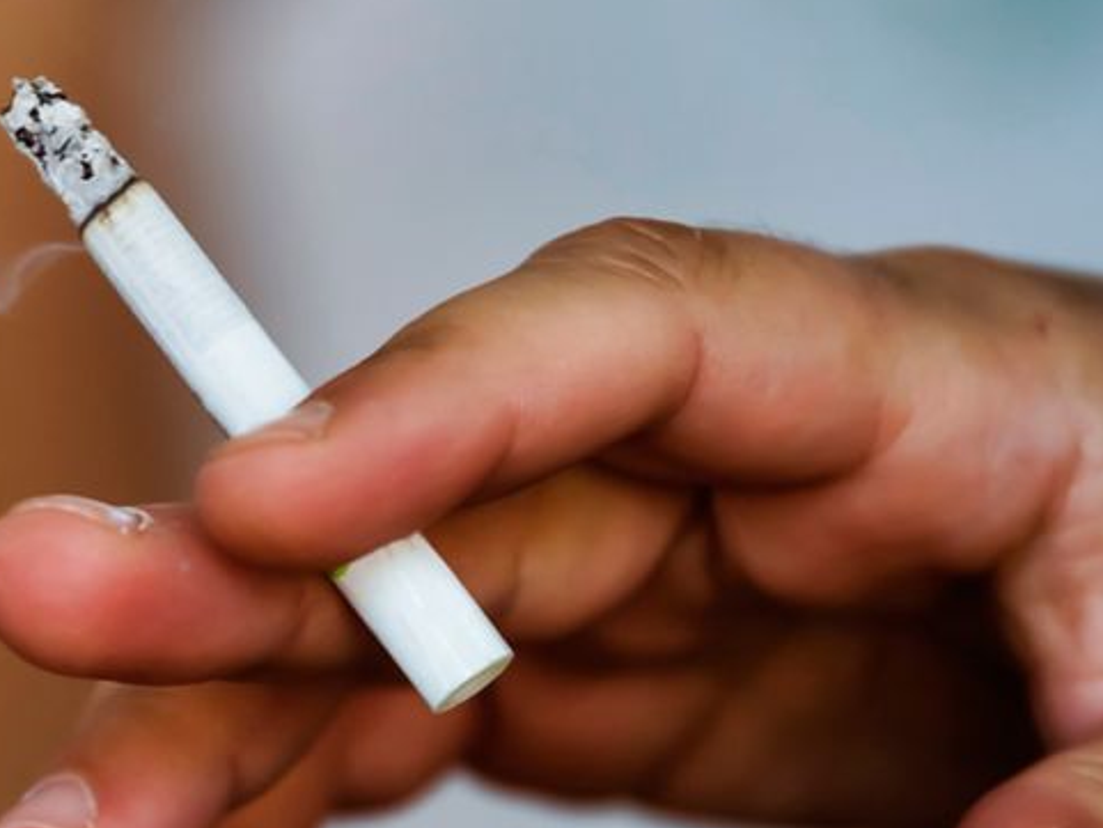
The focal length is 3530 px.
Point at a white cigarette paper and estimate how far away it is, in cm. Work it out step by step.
Location: (244, 381)
Opposite edges: (14, 83), (478, 689)
Size in the image = √((478 − 14)² + (689 − 83)²) = 763 px
True size ≈ 4.5 cm
Distance = focal length × true size / size in the image = 3530 × 4.5 / 763 = 20.8 cm
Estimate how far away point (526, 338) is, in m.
0.210
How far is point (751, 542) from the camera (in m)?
0.247
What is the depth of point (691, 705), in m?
0.279
